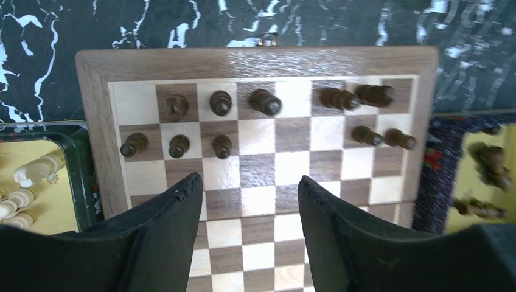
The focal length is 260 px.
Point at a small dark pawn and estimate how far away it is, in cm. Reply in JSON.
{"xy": [179, 142], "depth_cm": 19.4}
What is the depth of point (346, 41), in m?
0.233
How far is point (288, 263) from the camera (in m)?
0.258
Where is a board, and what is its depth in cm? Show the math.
Location: (249, 258)
Endpoints: (97, 170), (420, 168)
Size in pixels = √((420 − 97)² + (170 − 168)²) = 323 px
True size ≈ 28.5 cm
Depth = focal length × true size / size in pixels = 260 × 28.5 / 323 = 22.9 cm
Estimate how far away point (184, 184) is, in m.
0.122
